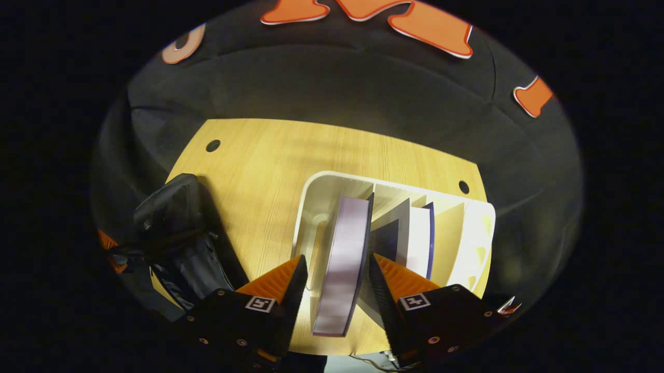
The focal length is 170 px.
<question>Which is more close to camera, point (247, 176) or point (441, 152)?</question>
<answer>Point (247, 176).</answer>
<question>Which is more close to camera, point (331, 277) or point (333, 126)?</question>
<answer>Point (331, 277).</answer>
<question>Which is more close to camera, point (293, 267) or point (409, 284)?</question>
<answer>Point (409, 284).</answer>
